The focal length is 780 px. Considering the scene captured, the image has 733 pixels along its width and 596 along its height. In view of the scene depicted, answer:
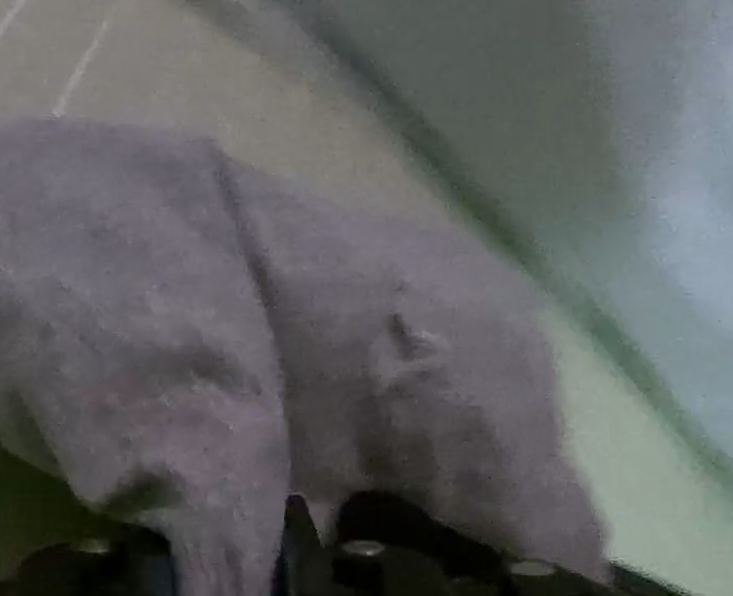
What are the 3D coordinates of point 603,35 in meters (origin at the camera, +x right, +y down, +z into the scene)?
(0.147, -0.156, 0.441)

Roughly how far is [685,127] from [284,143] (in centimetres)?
27.6

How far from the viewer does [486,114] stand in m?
0.487

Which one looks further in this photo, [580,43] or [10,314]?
[580,43]

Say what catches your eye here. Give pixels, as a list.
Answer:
- grey garment (212, 322)

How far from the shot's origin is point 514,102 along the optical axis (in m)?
0.479

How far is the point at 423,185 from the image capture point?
0.512 metres

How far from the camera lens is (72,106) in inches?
11.17

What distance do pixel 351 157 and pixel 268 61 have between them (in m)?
0.073

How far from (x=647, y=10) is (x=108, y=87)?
31.4cm

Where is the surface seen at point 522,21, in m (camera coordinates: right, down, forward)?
(0.096, -0.161, 0.436)

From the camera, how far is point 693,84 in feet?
1.520

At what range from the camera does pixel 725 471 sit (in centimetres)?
82.4

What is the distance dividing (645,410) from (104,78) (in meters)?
0.606

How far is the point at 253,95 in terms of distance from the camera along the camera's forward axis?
1.310 feet

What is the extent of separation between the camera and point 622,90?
0.469 m

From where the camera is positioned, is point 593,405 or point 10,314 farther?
point 593,405

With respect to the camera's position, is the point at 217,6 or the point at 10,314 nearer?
the point at 10,314
